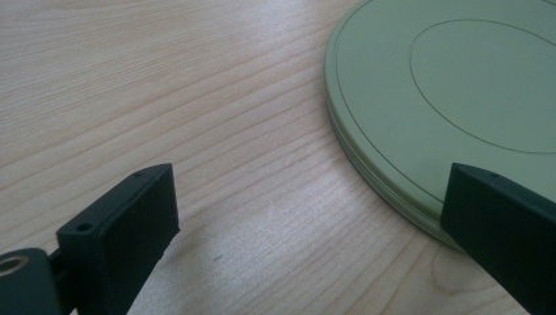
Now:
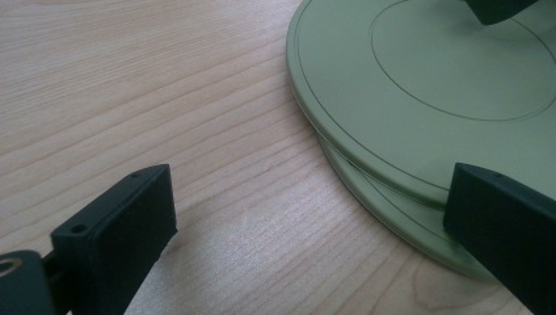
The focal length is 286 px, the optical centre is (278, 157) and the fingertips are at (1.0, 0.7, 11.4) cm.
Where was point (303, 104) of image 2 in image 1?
[331, 104]
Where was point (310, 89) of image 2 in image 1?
[340, 90]
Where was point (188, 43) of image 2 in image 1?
[206, 45]
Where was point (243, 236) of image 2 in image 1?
[270, 227]
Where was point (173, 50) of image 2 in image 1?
[193, 52]
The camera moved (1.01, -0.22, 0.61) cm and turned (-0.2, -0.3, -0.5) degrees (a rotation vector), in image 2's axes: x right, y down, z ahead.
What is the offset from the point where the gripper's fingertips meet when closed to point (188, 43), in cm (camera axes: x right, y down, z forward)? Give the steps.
Same point in image 1: (206, 45)
Lens distortion: small, but the shift is too small to rely on once the turn is undone
Estimated depth: about 15.4 cm
Right of the camera = (x - centre x) * depth / focal length = (188 - 278) * 15.4 / 286 = -4.8 cm
Down from the camera = (y - centre y) * depth / focal length = (43 - 157) * 15.4 / 286 = -6.1 cm
Offset = (right, down, depth) - fingertips = (-4.8, -6.1, 15.4) - (1.0, 0.7, 11.4) = (-5.8, -6.8, 4.0) cm
Between the fingers? no
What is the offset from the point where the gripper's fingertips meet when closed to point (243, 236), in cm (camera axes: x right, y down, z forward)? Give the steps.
Same point in image 1: (270, 227)
Lens distortion: small
With the camera's turn undone = (270, 227) rotated by (0.2, 0.3, 0.5) degrees = (271, 226)
Parallax in x = 271 - 243 = 28 px
Pixels from centre = 271 - 278 = -7 px
Depth = (focal length * move right - pixels from centre * move ahead) / parallax = (286 * 1.01 - (-7) * 0.61) / 28 = (288.86 - (-4.27)) / 28 = 293.13 / 28 = 10.5 cm
Right of the camera = (x - centre x) * depth / focal length = (243 - 278) * 10.5 / 286 = -1.3 cm
Down from the camera = (y - centre y) * depth / focal length = (236 - 157) * 10.5 / 286 = 2.9 cm
Offset = (right, down, depth) - fingertips = (-1.3, 2.9, 10.5) - (1.0, 0.7, 11.4) = (-2.3, 2.2, -0.9) cm
Between the fingers? no
